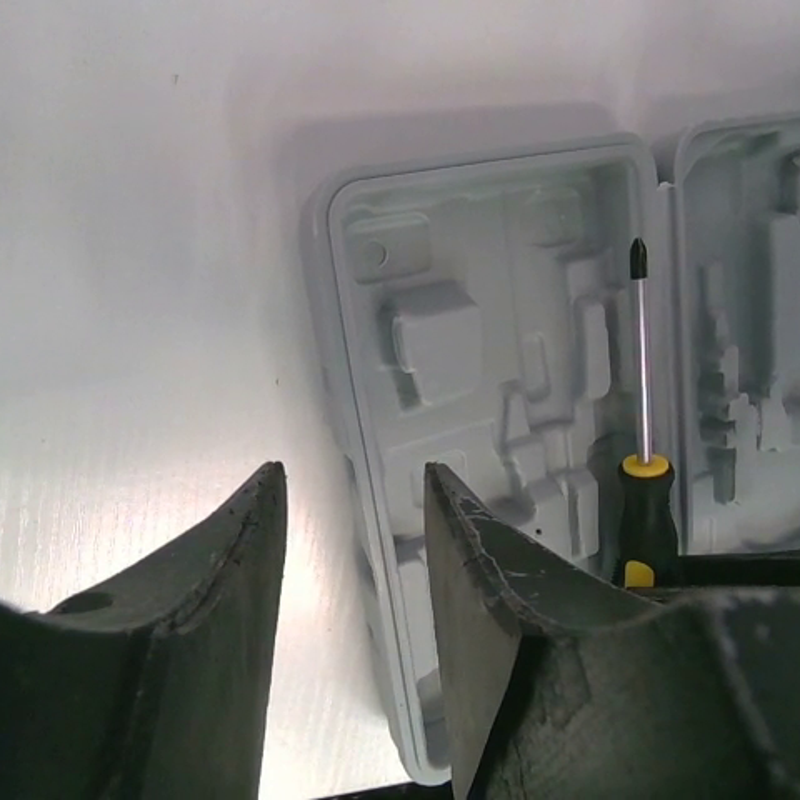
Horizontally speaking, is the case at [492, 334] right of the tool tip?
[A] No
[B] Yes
[B]
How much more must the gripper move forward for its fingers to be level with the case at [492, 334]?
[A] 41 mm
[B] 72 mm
[B]
